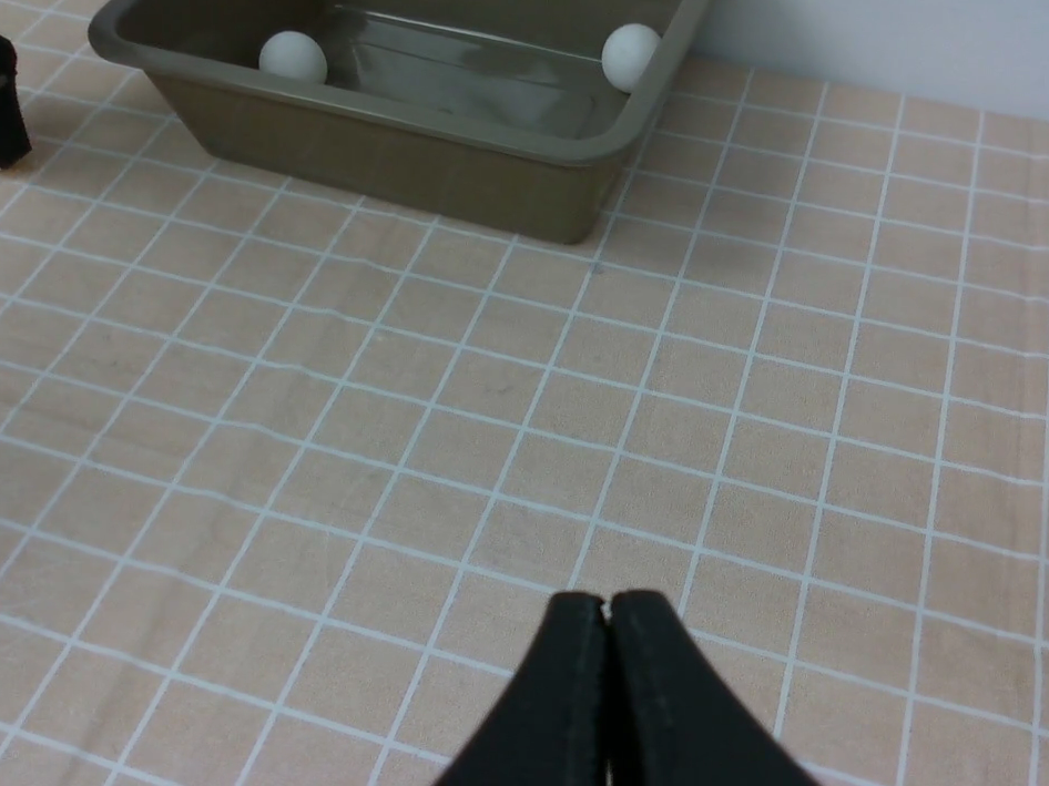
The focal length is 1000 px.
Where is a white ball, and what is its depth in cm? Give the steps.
Location: (303, 55)
Opposite edges: (263, 47), (326, 62)
Size in pixels = √((326 − 263)² + (62 − 47)²) = 65 px
Actual size ≈ 3.8 cm
Depth = focal length × actual size ÷ size in pixels = 1000 × 3.8 ÷ 65 = 58.5 cm
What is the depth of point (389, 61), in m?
0.664
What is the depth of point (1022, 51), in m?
0.599
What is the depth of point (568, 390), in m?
0.502
